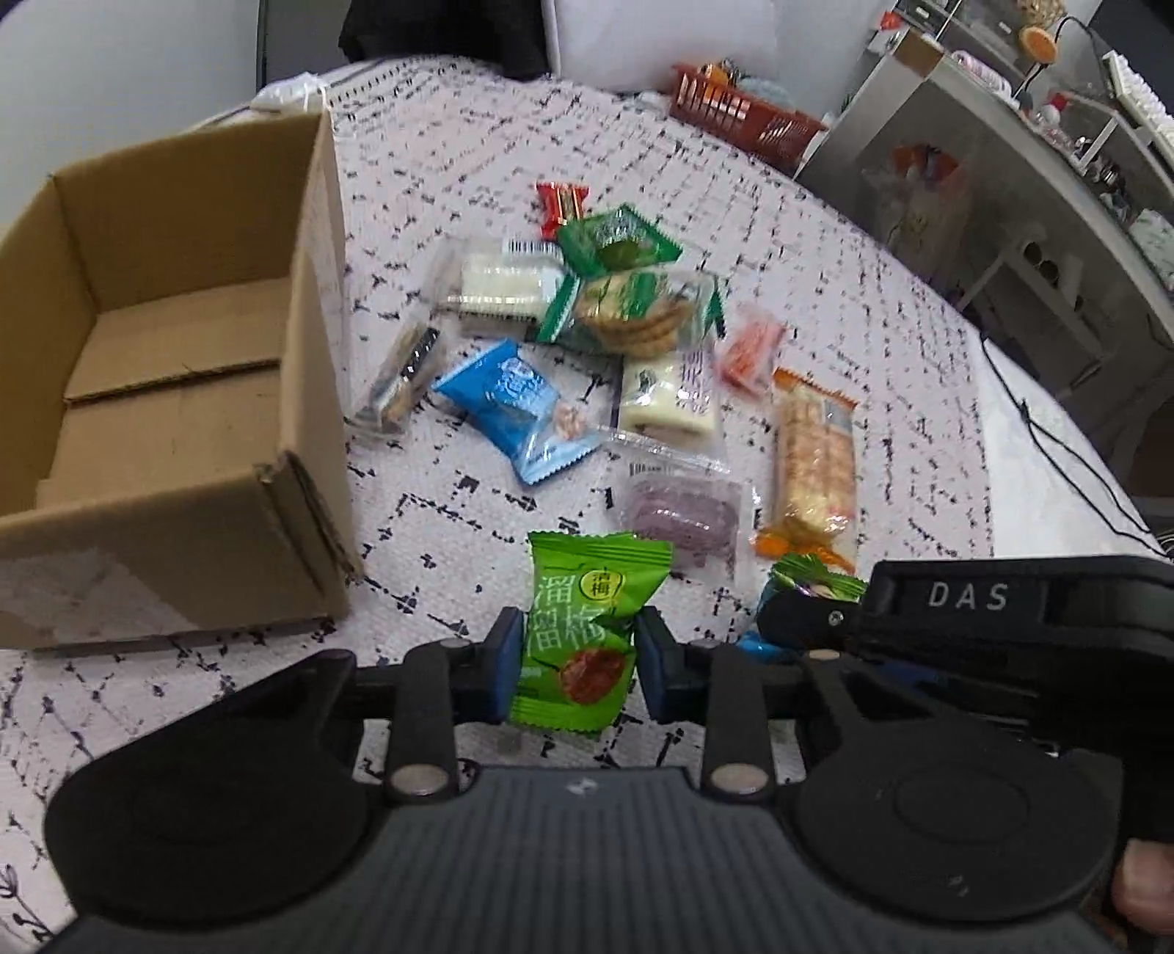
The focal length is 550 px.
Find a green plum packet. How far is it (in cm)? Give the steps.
Pixel: (587, 623)
Opposite edges: (579, 732), (602, 535)
Apparent size = sqrt((602 - 579)^2 + (732 - 535)^2) = 198 px
Actual size: about 5.5 cm
Depth = focal length * actual size / apparent size = 550 * 5.5 / 198 = 15.3 cm
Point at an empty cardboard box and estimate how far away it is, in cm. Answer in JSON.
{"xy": [169, 412], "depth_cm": 18.6}
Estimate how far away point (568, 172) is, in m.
0.347
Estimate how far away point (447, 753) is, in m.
0.066
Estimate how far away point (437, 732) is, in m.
0.071
